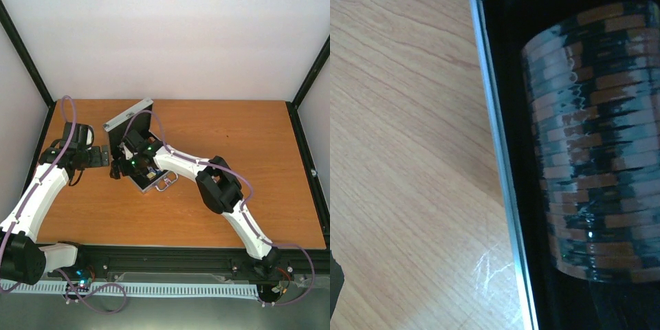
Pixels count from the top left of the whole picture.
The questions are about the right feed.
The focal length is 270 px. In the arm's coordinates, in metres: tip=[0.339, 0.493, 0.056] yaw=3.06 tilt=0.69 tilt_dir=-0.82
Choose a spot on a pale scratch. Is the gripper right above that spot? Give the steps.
Pale scratch: at (488, 277)
Where the gripper would land: (505, 236)
Gap right in the image ≈ -0.008 m
Gap up in the image ≈ -0.022 m
Image right, in the arm's axes = (cos(yaw), sin(yaw)) = (cos(3.06), sin(3.06)) = (-0.997, 0.082)
Image up, in the arm's axes = (-sin(yaw), cos(yaw)) = (-0.082, -0.997)
Move = gap right × image right + gap up × image up = -0.008 × (-0.997, 0.082) + (-0.022) × (-0.082, -0.997) = (0.010, 0.021) m
Target = tip + move = (0.339, 0.493) + (0.010, 0.021) = (0.349, 0.514) m
Length of the move = √(0.010² + 0.021²) = 0.023 m
Lined up (within 0.02 m)? 0.023 ≥ 0.02, so no
